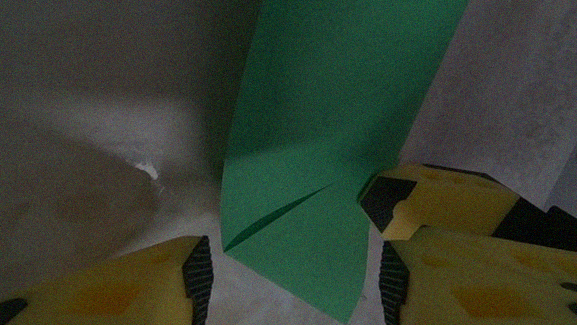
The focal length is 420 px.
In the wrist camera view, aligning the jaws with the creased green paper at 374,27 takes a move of 2 cm to the right and 4 cm up.
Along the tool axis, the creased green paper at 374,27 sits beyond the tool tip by 5 cm.
